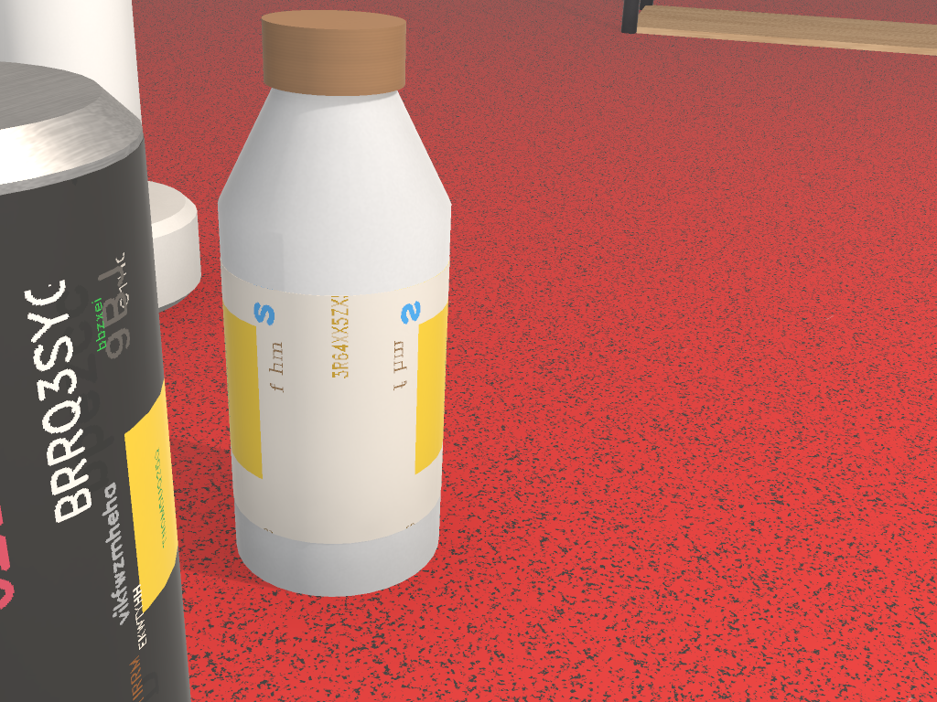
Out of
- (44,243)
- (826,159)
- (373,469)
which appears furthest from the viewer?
(826,159)

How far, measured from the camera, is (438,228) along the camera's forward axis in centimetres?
23.1

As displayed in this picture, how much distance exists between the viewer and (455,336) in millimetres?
396

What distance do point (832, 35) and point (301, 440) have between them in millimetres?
1105

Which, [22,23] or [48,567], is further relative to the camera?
[22,23]

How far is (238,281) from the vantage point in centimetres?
22.9

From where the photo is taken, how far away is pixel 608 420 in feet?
1.117

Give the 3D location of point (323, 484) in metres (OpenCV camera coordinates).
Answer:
(-0.033, 0.030, 0.240)

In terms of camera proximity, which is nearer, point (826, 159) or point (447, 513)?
point (447, 513)

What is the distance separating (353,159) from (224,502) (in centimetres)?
11.4

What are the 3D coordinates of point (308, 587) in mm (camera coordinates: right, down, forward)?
(-38, 56, 253)

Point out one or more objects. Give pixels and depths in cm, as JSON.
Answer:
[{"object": "bottle", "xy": [335, 313], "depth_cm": 22.3}]

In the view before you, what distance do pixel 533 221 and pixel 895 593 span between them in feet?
0.993

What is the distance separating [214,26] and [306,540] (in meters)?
0.943

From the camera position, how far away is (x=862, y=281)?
1.542 ft

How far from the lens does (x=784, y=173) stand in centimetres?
64.0

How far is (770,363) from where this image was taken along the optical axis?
0.387 m

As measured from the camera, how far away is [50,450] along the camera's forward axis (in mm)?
112
